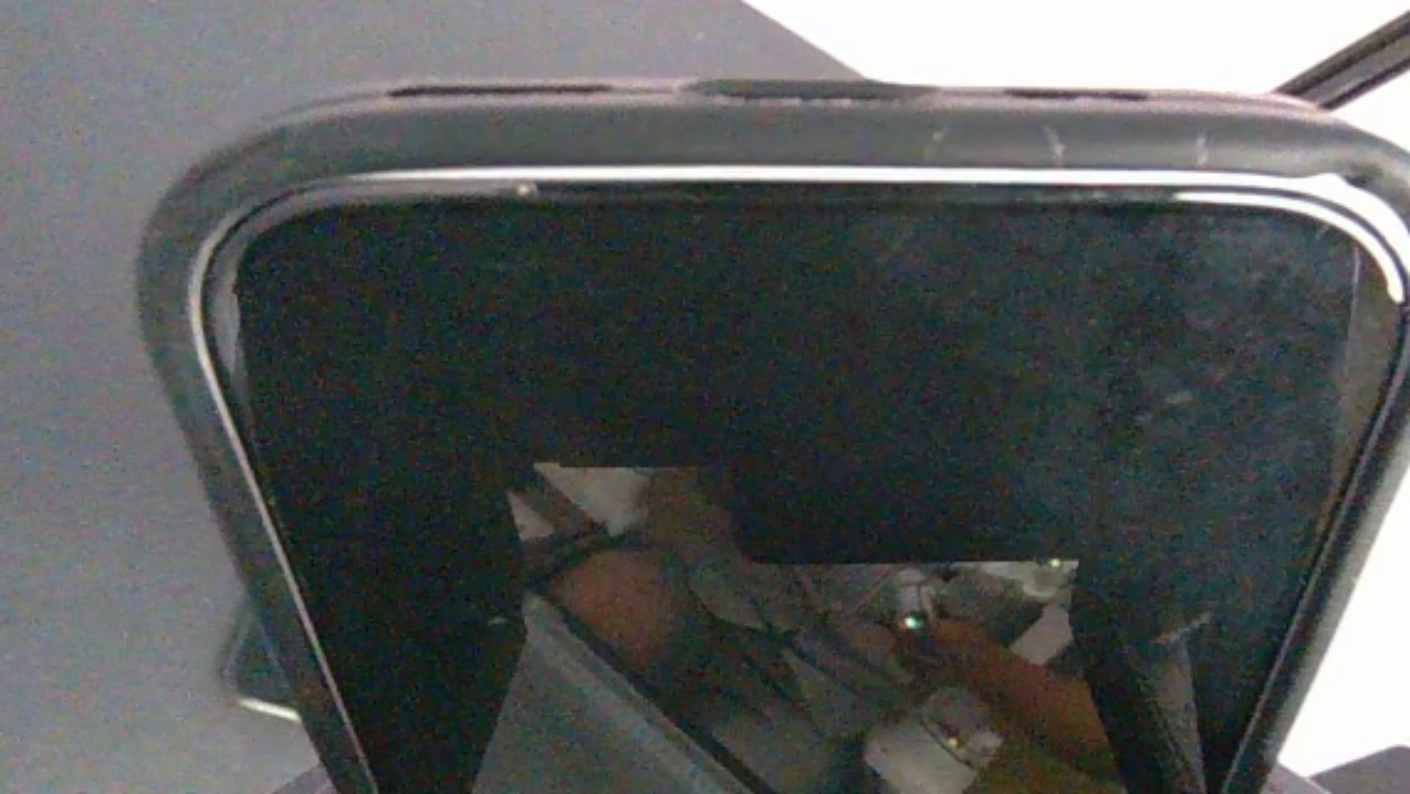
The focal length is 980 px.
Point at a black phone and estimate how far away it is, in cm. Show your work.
Pixel: (805, 515)
Endpoints: (243, 563), (1359, 563)
Size in the image = 1359 - 243 = 1116 px
Physical size ≈ 7.6 cm
Depth = focal length × physical size / size in the image = 980 × 7.6 / 1116 = 6.7 cm
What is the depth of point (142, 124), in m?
0.354
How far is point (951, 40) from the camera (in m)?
0.675
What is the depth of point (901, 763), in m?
0.080
